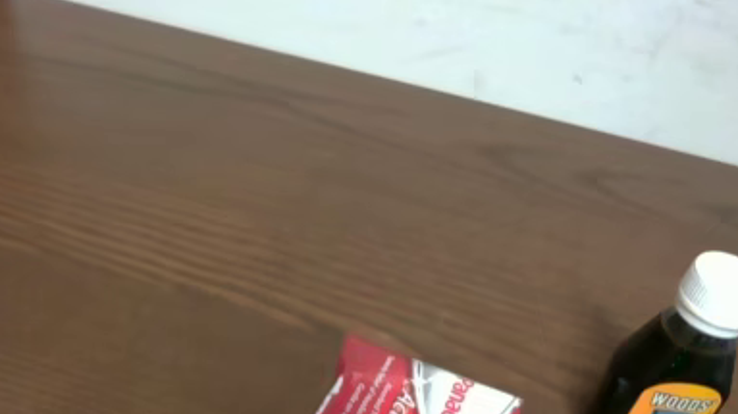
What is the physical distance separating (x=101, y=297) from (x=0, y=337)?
0.05 meters

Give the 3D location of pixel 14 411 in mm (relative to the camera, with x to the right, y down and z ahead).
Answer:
(-155, 90, 278)

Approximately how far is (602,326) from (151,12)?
54.9cm

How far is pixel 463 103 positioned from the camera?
23.81 inches

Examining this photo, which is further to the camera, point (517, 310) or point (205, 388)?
point (517, 310)

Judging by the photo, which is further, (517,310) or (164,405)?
(517,310)

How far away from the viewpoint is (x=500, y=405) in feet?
0.84

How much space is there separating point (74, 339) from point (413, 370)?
0.17 m

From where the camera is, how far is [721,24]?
1.707 ft

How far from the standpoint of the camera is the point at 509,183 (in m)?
0.49

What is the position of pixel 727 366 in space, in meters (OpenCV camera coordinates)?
(0.146, 0.065, 0.239)

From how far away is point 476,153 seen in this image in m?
0.53

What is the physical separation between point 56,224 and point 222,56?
0.29 meters

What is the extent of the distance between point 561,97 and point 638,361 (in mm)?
385

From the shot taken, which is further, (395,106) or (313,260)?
(395,106)

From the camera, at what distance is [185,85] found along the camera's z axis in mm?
564

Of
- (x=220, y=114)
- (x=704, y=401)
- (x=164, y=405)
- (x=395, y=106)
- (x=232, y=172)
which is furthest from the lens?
(x=395, y=106)

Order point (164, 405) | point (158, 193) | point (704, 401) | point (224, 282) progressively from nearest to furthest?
point (704, 401) → point (164, 405) → point (224, 282) → point (158, 193)

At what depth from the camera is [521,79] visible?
1.949 feet

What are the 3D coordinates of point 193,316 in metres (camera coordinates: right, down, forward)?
(-0.092, 0.059, 0.335)

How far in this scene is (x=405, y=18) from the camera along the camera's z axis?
0.60 m

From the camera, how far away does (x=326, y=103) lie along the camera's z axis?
569 millimetres

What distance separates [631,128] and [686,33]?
9.5cm
